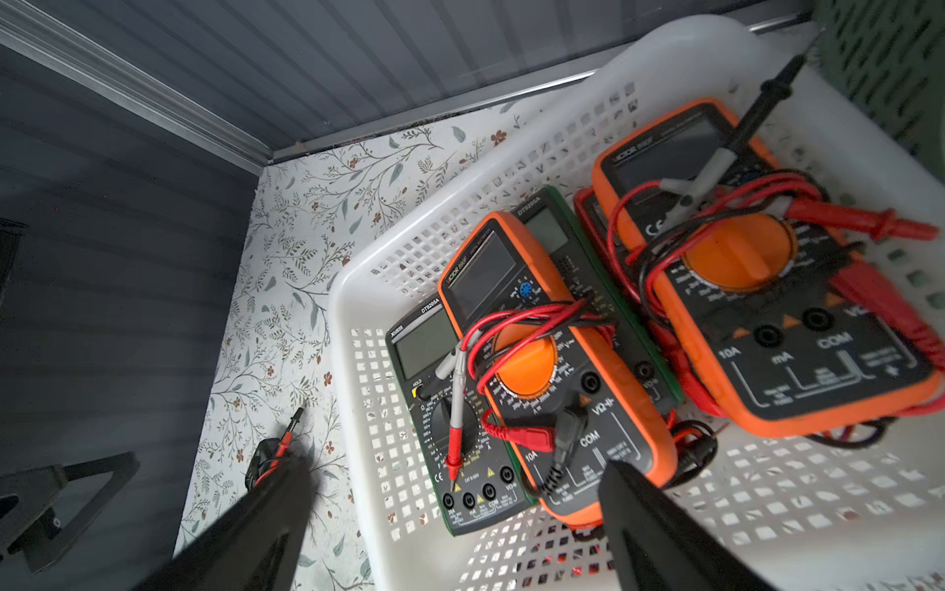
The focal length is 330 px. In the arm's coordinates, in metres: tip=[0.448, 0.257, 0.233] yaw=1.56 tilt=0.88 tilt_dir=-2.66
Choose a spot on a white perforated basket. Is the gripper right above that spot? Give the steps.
White perforated basket: pixel (348, 286)
Going straight down, the gripper lands at: (552, 442)
Offset right in the image: about -0.191 m
Offset up in the image: about 0.115 m
Image right, in the arm's axes = (cos(yaw), sin(yaw)) = (cos(1.56), sin(1.56)) = (0.011, 1.000)
Image up, in the arm's axes = (-sin(yaw), cos(yaw)) = (-1.000, 0.011)
Move = offset right * image right + offset up * image up = -0.191 * (0.011, 1.000) + 0.115 * (-1.000, 0.011) = (-0.117, -0.190) m
New position = tip + move = (0.448, 0.257) + (-0.117, -0.190) = (0.331, 0.067) m
Distance to move = sqrt((-0.117)^2 + (-0.190)^2) = 0.223 m
Lined up (within 0.02 m)? 0.223 >= 0.02, so no
